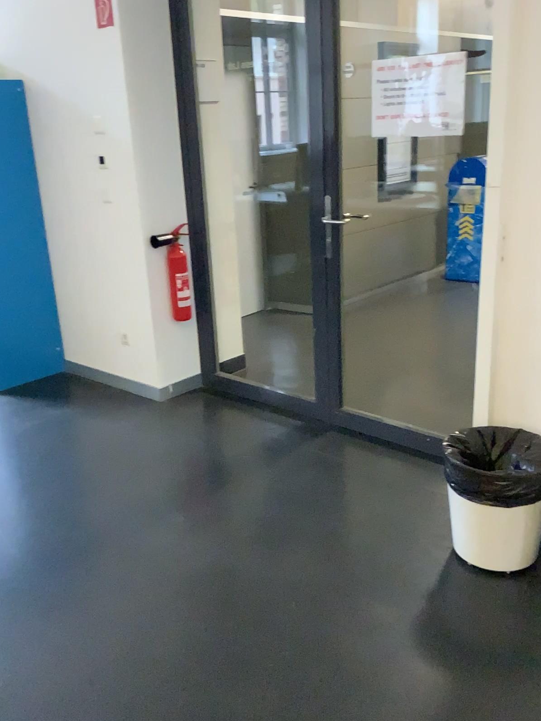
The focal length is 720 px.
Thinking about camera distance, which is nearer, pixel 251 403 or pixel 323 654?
pixel 323 654

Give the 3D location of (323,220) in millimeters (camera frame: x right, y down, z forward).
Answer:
(245, -654, 3367)

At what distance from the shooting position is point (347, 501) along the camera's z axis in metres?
2.90

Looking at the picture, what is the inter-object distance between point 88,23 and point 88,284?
1410 mm

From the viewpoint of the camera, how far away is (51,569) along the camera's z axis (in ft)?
8.38

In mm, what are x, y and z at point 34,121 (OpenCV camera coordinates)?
(-1371, -1387, 4205)

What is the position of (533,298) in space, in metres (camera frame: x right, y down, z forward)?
(0.90, -0.21, 2.47)

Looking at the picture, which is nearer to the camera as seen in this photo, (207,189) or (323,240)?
(323,240)

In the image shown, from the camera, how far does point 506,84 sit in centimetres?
234

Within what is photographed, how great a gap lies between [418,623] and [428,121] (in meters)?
1.92

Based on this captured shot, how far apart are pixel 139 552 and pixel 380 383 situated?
6.27 feet

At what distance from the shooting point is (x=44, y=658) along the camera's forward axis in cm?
212

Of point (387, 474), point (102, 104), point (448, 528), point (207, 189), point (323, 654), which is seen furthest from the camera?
point (207, 189)

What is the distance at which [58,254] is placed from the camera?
4.39m

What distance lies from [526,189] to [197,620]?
1751mm

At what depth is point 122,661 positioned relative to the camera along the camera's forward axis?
6.88 ft

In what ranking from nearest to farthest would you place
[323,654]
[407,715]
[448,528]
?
[407,715] → [323,654] → [448,528]

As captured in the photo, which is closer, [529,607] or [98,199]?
[529,607]

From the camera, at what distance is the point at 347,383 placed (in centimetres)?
408

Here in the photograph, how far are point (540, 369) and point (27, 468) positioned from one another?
7.41 ft

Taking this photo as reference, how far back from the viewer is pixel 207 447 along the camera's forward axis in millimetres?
3455

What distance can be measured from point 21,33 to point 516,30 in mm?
2925

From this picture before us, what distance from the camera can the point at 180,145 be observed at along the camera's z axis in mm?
3822
